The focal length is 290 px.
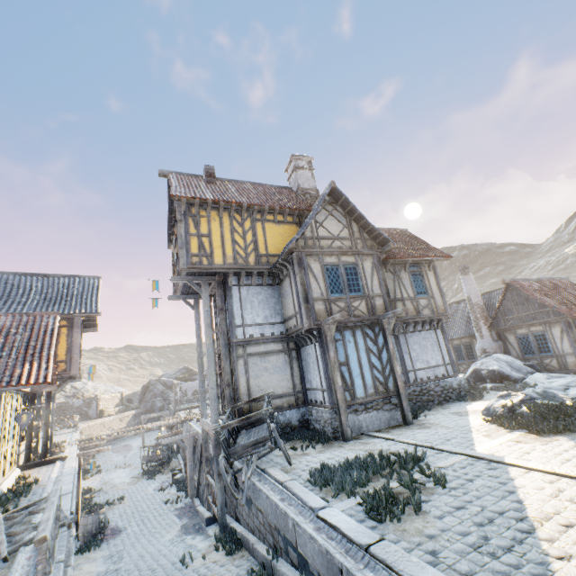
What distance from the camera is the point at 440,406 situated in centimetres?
1292

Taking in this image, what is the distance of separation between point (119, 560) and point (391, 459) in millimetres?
10169

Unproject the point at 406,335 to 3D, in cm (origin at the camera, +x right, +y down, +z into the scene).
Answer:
(583, 233, 1420)

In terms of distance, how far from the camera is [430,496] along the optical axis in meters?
5.24

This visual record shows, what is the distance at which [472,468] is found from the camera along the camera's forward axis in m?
6.11

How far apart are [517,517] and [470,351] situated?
2093cm

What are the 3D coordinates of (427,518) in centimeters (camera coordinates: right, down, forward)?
(220, 366, 456)

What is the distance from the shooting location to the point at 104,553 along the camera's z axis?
11070 millimetres

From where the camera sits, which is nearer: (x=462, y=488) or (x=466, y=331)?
(x=462, y=488)

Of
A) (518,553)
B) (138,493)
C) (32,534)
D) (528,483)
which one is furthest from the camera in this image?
(138,493)

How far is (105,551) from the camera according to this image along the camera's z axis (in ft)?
37.1

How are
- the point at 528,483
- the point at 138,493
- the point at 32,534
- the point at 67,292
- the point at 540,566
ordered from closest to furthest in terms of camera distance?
the point at 540,566
the point at 528,483
the point at 32,534
the point at 67,292
the point at 138,493

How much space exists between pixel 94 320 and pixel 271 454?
16.1 meters

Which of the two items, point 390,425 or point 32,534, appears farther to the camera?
point 390,425

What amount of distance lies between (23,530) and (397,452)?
29.0 feet

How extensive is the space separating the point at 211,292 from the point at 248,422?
6.49m

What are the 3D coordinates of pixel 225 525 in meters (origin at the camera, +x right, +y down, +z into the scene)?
(-2.15, 8.16, 9.91)

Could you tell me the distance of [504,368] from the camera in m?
15.5

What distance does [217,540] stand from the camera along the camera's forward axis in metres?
9.01

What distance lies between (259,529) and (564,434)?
8130mm

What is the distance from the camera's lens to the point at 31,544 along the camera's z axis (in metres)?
5.65

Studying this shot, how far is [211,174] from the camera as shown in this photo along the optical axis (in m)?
14.8
